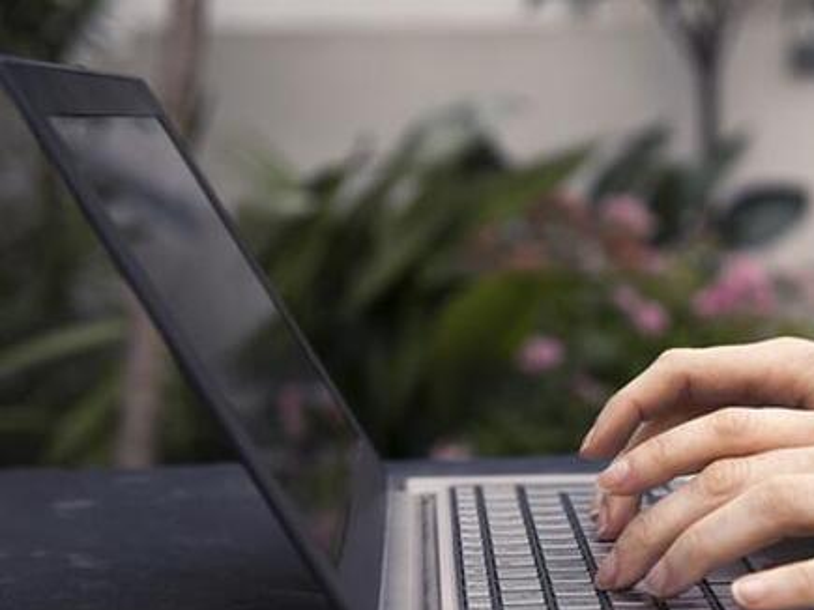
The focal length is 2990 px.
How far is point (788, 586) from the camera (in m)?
0.835
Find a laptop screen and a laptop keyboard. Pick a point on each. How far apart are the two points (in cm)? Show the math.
Laptop screen: at (221, 311), depth ≈ 97.9 cm
Laptop keyboard: at (556, 577), depth ≈ 92.4 cm
Offset across the image ≈ 13.9 cm
Depth offset = 97.9 - 92.4 = 5.5 cm
Straight-line distance = √(offset across the image² + depth offset²) = √(13.9² + 5.5²) = 14.9 cm
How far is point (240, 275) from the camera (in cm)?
103.3
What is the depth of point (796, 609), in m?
0.848
